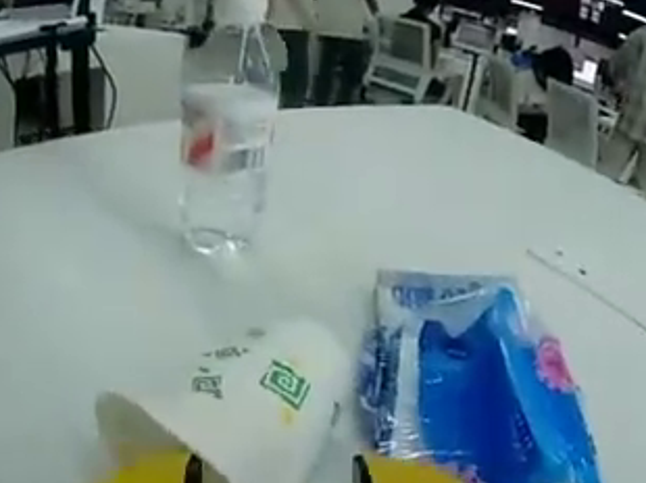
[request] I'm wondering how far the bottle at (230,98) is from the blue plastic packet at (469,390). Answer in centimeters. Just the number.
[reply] 20.4
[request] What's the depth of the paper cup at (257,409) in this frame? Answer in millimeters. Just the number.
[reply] 126
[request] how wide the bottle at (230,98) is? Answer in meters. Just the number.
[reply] 0.057
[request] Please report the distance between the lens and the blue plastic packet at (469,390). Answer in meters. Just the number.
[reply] 0.188
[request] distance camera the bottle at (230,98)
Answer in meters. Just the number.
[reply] 0.245
